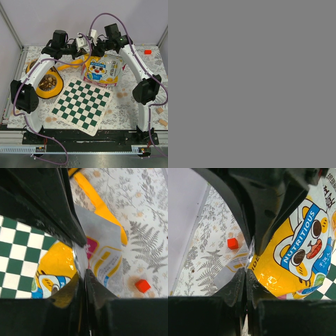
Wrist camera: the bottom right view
Along the gripper's pointing direction, the bag at (294,255) lies ahead of the fingertips by 5 centimetres.
The lateral offset of the bag at (294,255) from the gripper fingertips is 6 centimetres right.
